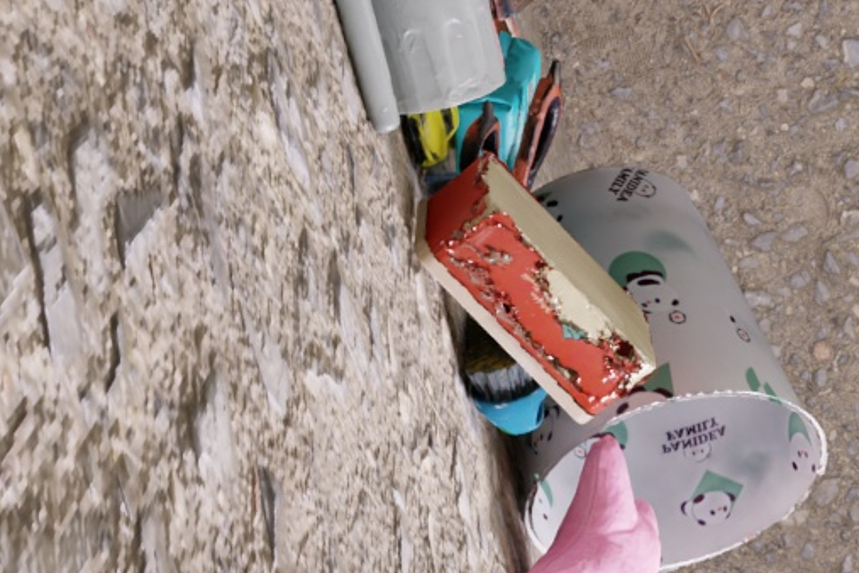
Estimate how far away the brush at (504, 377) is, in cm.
106.9
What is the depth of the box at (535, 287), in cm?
99.3
